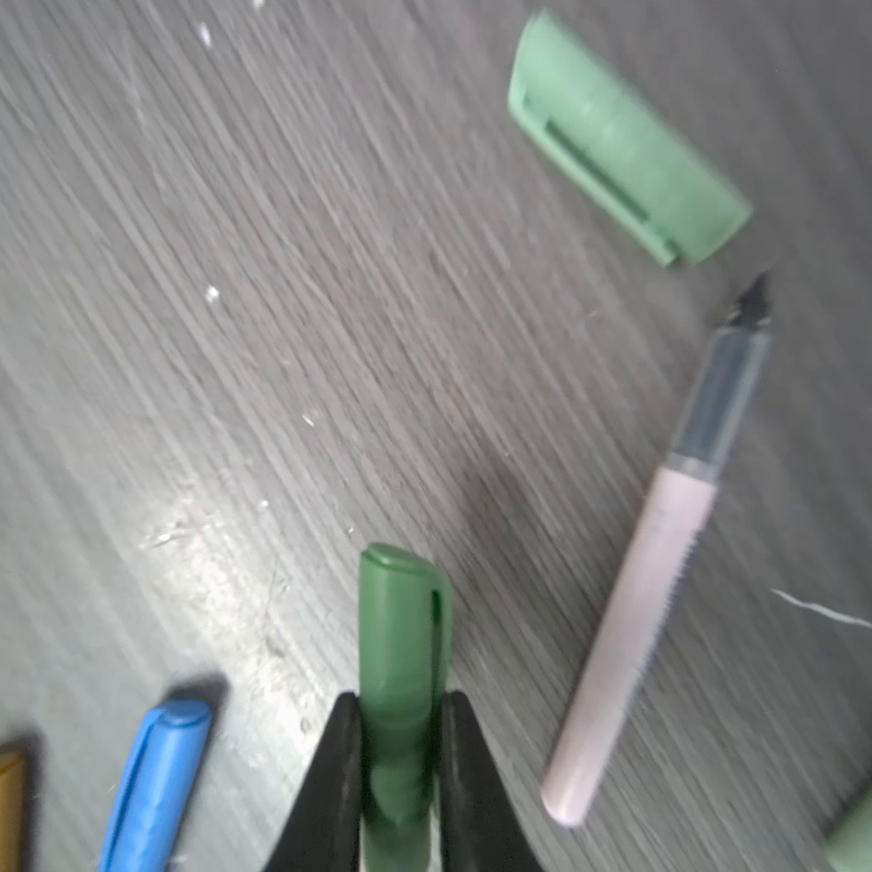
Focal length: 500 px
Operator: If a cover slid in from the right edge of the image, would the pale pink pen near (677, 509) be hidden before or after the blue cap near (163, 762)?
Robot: Before.
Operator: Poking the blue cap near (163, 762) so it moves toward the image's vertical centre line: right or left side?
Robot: Left.
